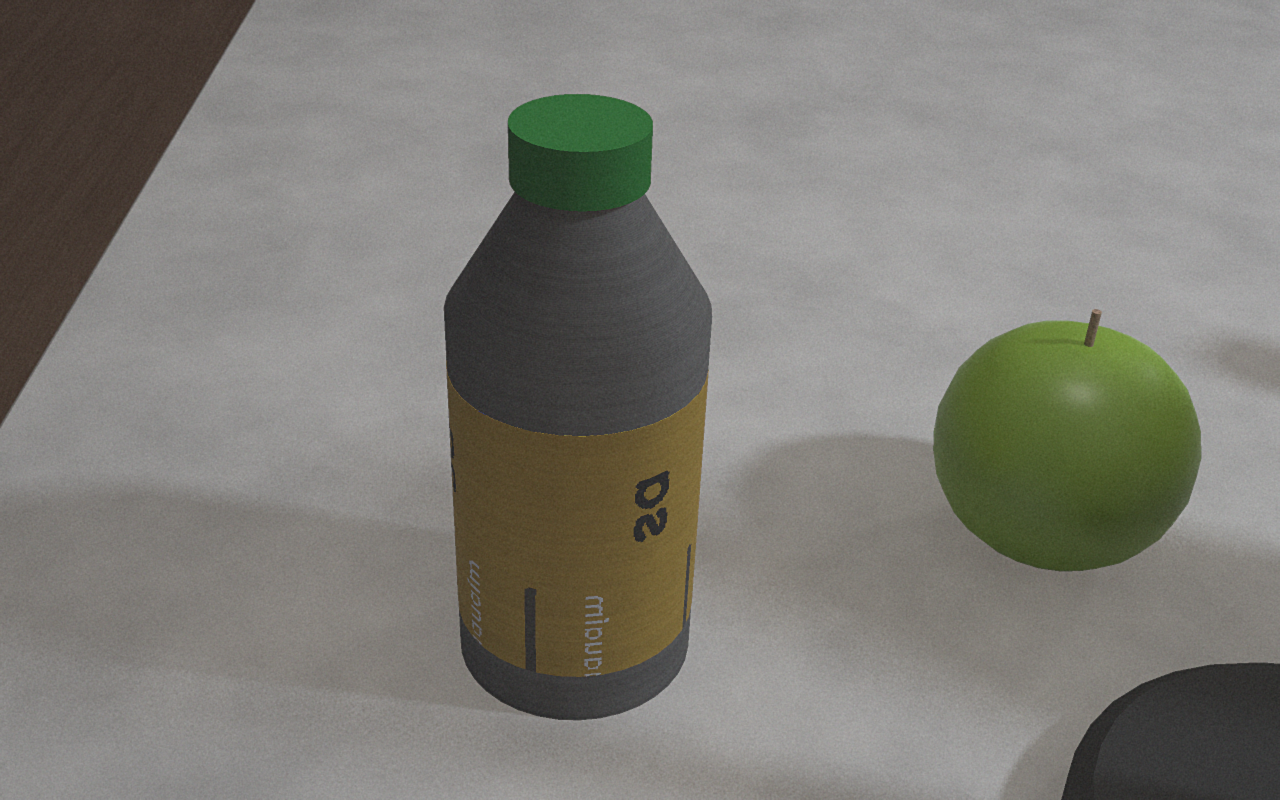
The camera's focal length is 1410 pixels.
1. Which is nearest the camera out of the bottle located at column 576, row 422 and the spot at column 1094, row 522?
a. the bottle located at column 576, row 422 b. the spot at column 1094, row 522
a
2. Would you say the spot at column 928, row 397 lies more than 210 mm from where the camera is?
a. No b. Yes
b
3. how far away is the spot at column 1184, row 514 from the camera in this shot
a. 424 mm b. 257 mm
a
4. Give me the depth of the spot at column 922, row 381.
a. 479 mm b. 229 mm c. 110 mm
a
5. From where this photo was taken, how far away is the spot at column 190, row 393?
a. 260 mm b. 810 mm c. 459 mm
c
